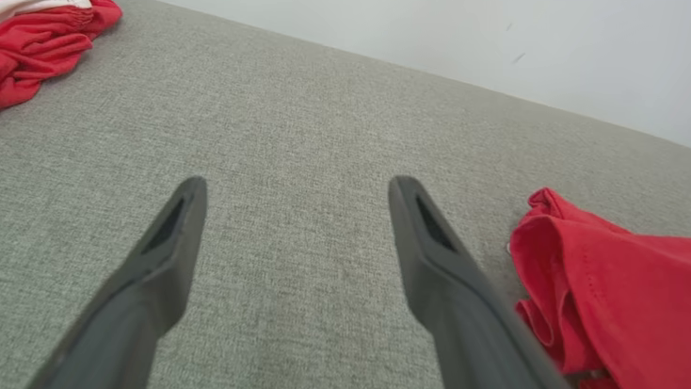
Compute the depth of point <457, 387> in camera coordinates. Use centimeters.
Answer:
Approximately 7.6 centimeters.
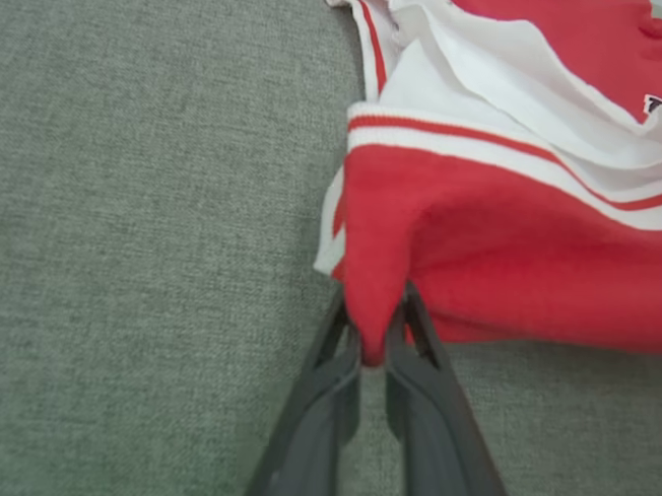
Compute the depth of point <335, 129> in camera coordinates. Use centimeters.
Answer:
Approximately 15.3 centimeters.
